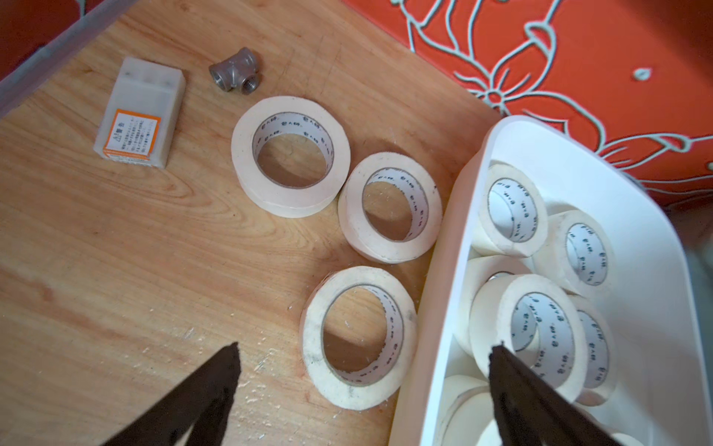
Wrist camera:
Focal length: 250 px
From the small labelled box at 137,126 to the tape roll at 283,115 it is 13 centimeters.
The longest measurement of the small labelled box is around 10 centimeters.
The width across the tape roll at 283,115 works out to 12 centimeters.
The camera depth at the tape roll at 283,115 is 26 centimeters.
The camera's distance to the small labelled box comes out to 23 centimeters.
